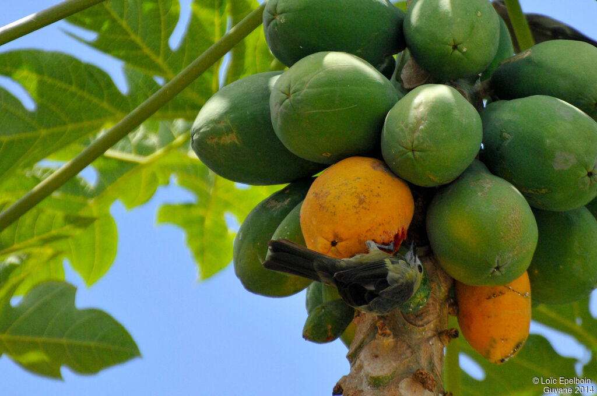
Of the green papaya near column 246, row 136 and the ripe orange papaya near column 355, row 208, the camera is farther from the green papaya.
Between the bird near column 353, row 273 and the point at column 596, row 264, the lens is nearest to the bird near column 353, row 273.
The point at column 446, row 230 has a depth from the camera of 0.985 m.
The yellow-orange papaya near column 495, row 317 is at a depth of 1.036 m.
The depth at the point at column 216, row 120 is 1.127 m.
Measured in 3D, the distance from the green papaya near column 246, row 136 to the yellow-orange papaya near column 495, row 317 is 0.346 m.
The camera sees the point at column 512, row 89 at a depth of 1.162 m.
